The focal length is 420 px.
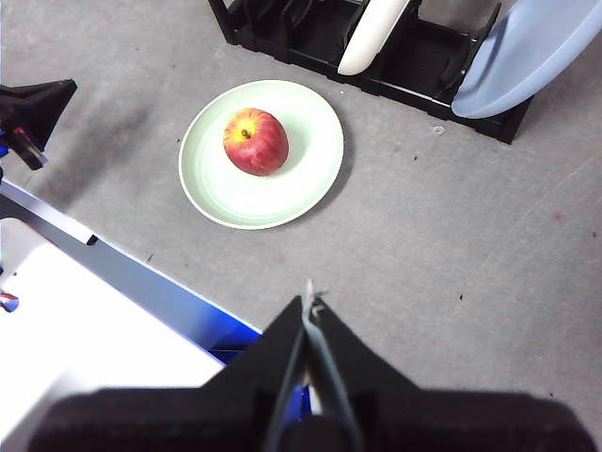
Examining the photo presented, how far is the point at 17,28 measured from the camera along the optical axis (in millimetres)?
679

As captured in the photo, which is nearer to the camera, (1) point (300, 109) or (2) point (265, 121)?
(2) point (265, 121)

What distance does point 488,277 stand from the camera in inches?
16.95

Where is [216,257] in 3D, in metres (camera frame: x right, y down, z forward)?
(-0.105, 0.038, 0.486)

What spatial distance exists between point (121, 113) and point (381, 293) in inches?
16.67

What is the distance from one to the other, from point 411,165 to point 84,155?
42.4cm

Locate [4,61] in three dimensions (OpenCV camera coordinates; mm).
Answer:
(-472, -253, 656)

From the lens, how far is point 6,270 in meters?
0.519

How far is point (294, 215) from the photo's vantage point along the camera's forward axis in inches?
18.44

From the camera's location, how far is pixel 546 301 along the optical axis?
41.4 cm

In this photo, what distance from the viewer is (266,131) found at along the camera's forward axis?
0.456 m

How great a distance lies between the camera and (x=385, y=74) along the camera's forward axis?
1.718 ft

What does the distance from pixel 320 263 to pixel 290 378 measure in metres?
0.373

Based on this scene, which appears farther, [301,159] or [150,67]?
[150,67]

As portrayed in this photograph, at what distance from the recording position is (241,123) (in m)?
0.465

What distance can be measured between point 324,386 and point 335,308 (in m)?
0.354

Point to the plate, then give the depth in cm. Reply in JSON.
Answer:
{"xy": [301, 165], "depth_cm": 51.1}

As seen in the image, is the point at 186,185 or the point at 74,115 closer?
the point at 186,185
